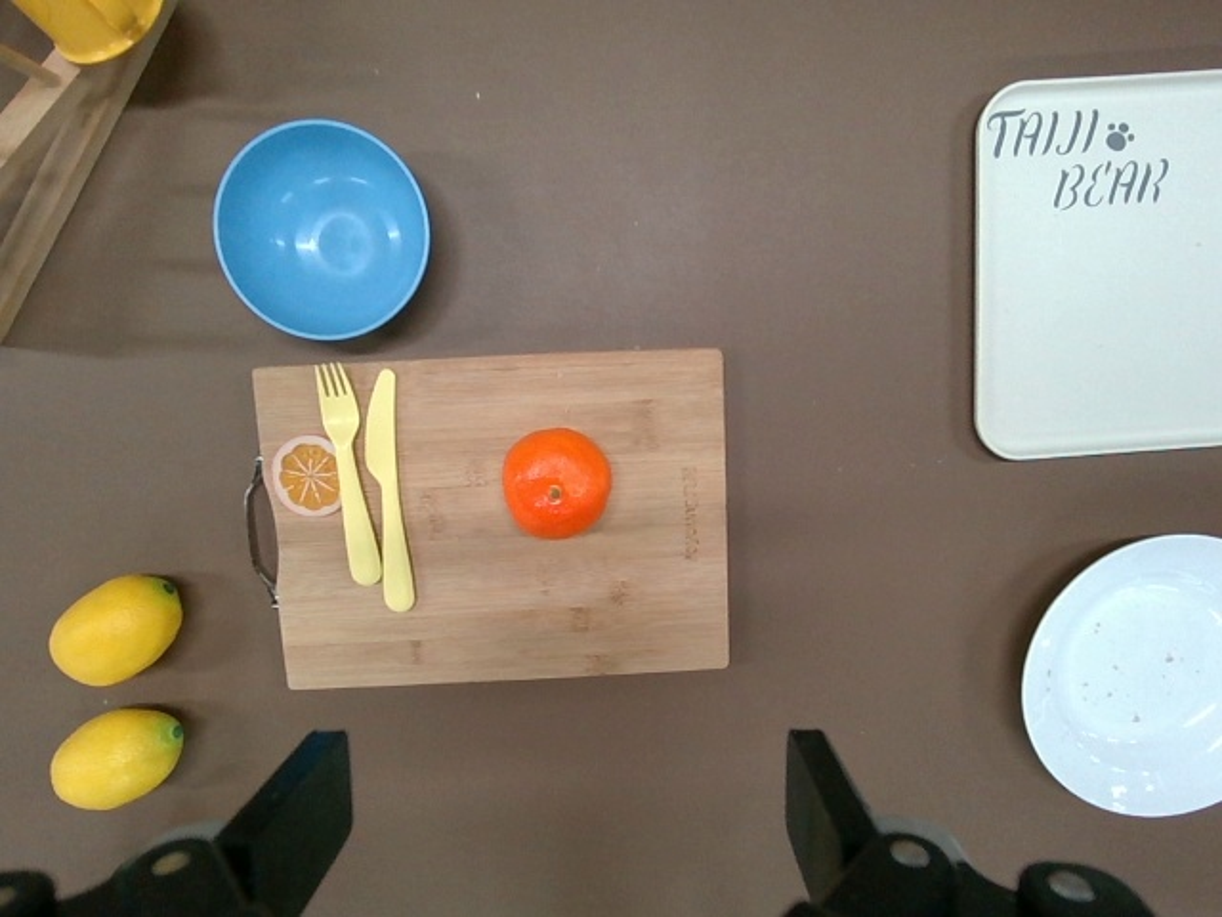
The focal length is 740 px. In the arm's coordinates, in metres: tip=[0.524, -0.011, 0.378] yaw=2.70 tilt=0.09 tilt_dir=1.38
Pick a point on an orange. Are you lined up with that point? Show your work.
Orange: pixel (558, 472)
Spot straight below the gripper: (590, 477)
Offset right in the picture: about -0.020 m
Offset up in the picture: about 0.004 m
Picture right, in the arm's axes = (cos(yaw), sin(yaw)) = (cos(2.70), sin(2.70)) = (-0.904, 0.427)
Picture up, in the arm's axes = (-sin(yaw), cos(yaw)) = (-0.427, -0.904)
Move = offset right * picture right + offset up * picture up = -0.020 * (-0.904, 0.427) + 0.004 * (-0.427, -0.904) = (0.016, -0.012) m
Goal = tip + move = (0.524, -0.011) + (0.016, -0.012) = (0.540, -0.023) m
Distance to move = sqrt(0.016^2 + (-0.012)^2) = 0.02000 m
Lined up (within 0.02 m)? 0.02000 >= 0.02, so no
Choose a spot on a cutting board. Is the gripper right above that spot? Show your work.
Cutting board: pixel (625, 597)
Spot straight below the gripper: (590, 477)
Offset right in the picture: about 0.022 m
Offset up in the picture: about -0.099 m
Picture right, in the arm's axes = (cos(yaw), sin(yaw)) = (cos(2.70), sin(2.70)) = (-0.904, 0.427)
Picture up, in the arm's axes = (-sin(yaw), cos(yaw)) = (-0.427, -0.904)
Move = offset right * picture right + offset up * picture up = 0.022 * (-0.904, 0.427) + (-0.099) * (-0.427, -0.904) = (0.022, 0.099) m
Goal = tip + move = (0.524, -0.011) + (0.022, 0.099) = (0.546, 0.088) m
Distance to move = sqrt(0.022^2 + 0.099^2) = 0.101 m
Lined up (within 0.02 m)? 0.101 >= 0.02, so no
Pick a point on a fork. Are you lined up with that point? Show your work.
Fork: pixel (337, 402)
Spot straight below the gripper: (590, 477)
Offset right in the picture: about -0.176 m
Offset up in the picture: about 0.050 m
Picture right, in the arm's axes = (cos(yaw), sin(yaw)) = (cos(2.70), sin(2.70)) = (-0.904, 0.427)
Picture up, in the arm's axes = (-sin(yaw), cos(yaw)) = (-0.427, -0.904)
Move = offset right * picture right + offset up * picture up = -0.176 * (-0.904, 0.427) + 0.050 * (-0.427, -0.904) = (0.138, -0.120) m
Goal = tip + move = (0.524, -0.011) + (0.138, -0.120) = (0.662, -0.131) m
Distance to move = sqrt(0.138^2 + (-0.120)^2) = 0.183 m
Lined up (within 0.02 m)? 0.183 >= 0.02, so no
